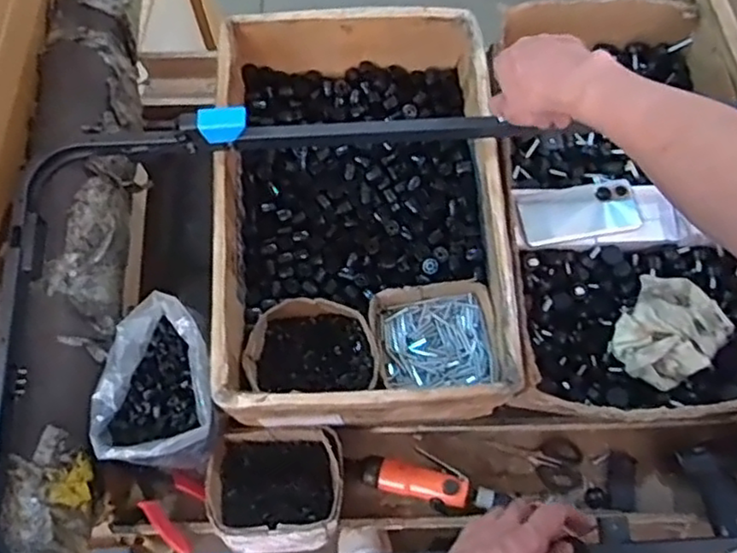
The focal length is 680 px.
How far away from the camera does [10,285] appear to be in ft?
2.435

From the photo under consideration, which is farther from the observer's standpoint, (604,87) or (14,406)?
(14,406)

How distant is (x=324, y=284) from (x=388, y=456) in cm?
24.6

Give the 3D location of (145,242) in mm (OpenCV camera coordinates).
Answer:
(-346, -52, 1059)

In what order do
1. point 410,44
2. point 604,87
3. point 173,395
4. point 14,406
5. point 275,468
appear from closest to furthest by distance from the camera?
point 604,87 → point 14,406 → point 173,395 → point 275,468 → point 410,44

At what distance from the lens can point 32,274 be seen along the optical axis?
0.766 metres

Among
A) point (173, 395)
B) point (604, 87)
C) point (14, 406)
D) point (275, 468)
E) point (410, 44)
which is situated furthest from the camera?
point (410, 44)

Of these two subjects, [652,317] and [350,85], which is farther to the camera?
[350,85]

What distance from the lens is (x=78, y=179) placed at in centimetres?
84.0

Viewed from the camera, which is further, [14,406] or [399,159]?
[399,159]

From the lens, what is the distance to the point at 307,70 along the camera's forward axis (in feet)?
3.287

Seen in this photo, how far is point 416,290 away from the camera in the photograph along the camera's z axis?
2.897 feet

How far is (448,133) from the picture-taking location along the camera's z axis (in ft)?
2.680

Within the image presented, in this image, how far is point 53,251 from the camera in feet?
2.650

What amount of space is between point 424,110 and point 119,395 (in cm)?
57.7

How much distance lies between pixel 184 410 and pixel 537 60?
53.9 cm

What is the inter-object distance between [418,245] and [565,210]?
0.204 metres

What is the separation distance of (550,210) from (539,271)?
0.084 metres

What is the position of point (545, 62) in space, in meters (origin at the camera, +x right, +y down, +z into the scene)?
(0.162, -0.195, 0.623)

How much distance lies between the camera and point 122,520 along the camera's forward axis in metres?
0.908

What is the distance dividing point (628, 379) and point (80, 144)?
28.68 inches

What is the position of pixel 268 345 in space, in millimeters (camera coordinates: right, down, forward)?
(-133, 91, 907)

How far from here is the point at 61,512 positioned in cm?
72.6
